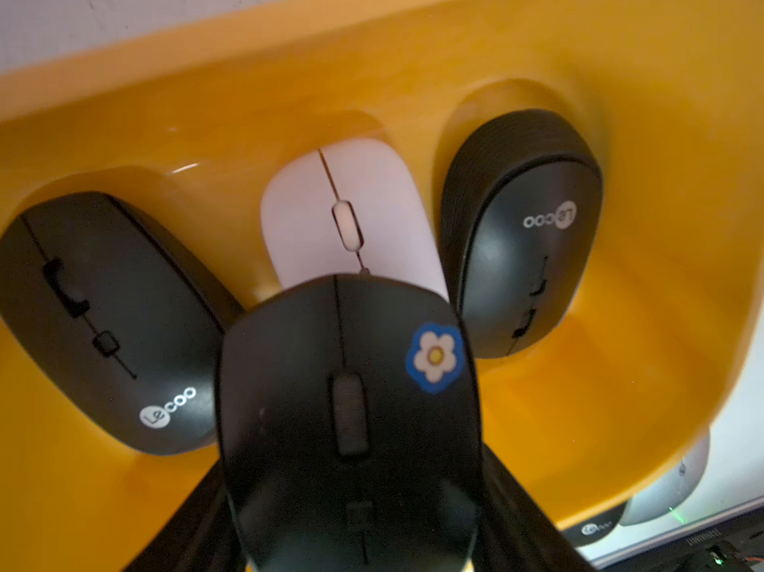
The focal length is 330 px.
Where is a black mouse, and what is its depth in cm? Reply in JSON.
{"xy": [520, 198], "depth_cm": 11.3}
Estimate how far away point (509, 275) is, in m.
0.124
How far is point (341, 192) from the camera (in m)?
0.109
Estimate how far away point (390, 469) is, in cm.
7.3
